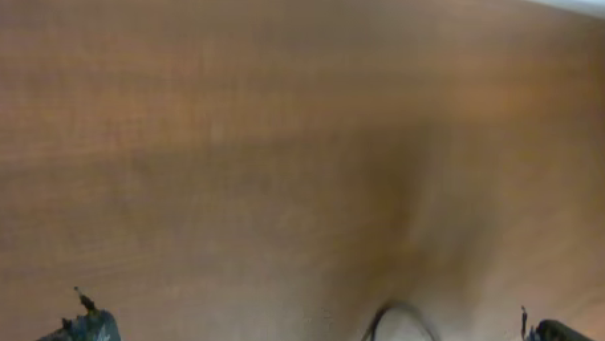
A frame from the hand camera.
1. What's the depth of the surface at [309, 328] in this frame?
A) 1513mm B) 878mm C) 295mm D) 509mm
C
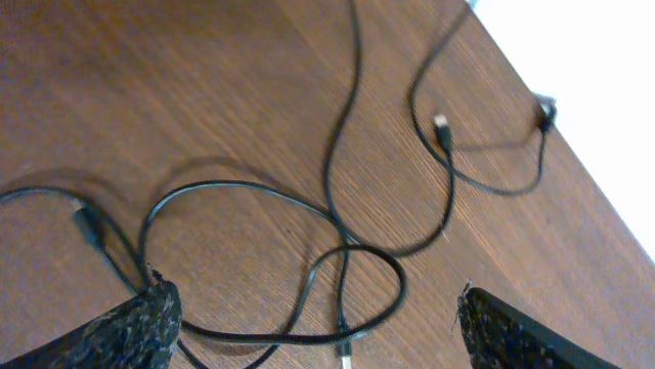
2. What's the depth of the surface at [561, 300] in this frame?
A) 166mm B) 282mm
B
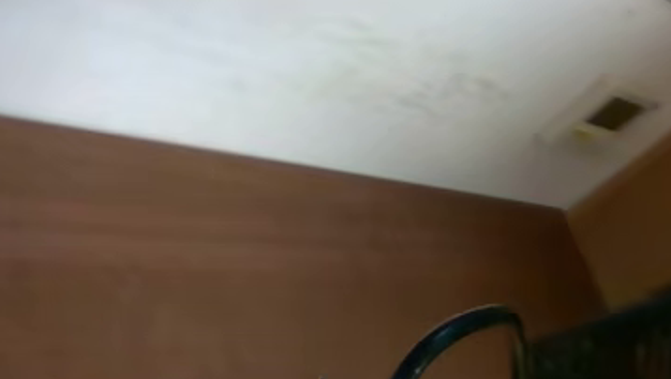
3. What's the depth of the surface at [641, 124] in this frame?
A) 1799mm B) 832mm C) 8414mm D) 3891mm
B
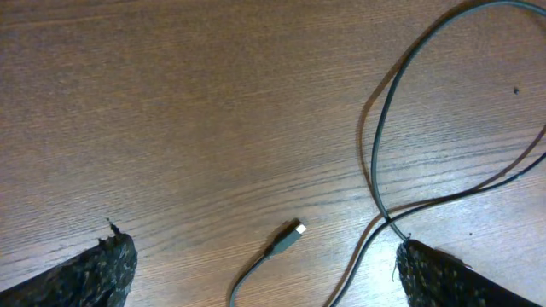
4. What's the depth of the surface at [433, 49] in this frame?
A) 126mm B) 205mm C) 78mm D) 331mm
B
